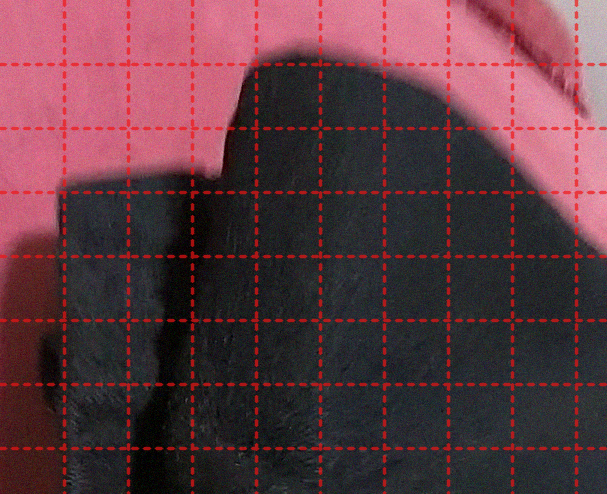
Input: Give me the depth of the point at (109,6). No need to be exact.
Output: about 358 millimeters
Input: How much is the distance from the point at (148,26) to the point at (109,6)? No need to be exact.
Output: about 32 millimeters
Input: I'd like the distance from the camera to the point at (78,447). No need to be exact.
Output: about 119 millimeters
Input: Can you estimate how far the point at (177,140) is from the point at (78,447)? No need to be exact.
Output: about 213 millimeters
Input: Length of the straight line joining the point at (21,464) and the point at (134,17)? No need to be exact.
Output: about 311 millimeters
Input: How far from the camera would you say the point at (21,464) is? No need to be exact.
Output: about 159 millimeters
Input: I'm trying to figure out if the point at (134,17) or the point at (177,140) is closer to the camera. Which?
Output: the point at (177,140)
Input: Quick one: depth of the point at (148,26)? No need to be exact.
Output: about 365 millimeters
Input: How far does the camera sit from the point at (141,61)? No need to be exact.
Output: about 334 millimeters
